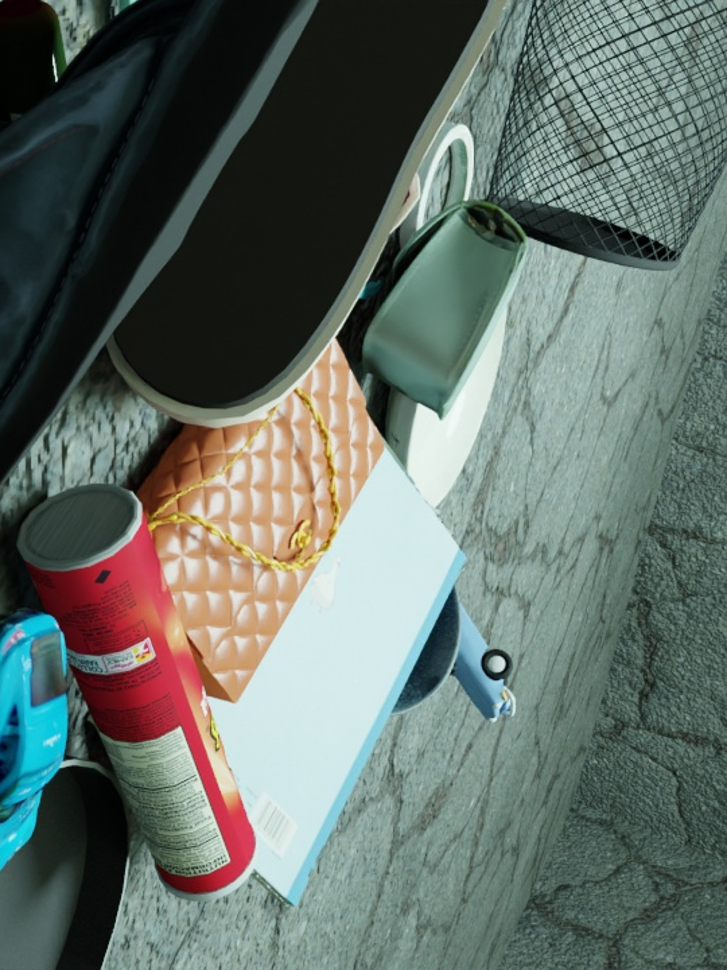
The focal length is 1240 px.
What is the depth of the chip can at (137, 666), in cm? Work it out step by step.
Opposite edges: (66, 489), (213, 895)
True span across the view ≈ 18.9 cm
Span in pixels = √((213 - 66)² + (895 - 489)²) = 432 px
Depth = focal length · true span / span in pixels = 1240 · 18.9 / 432 = 54.2 cm
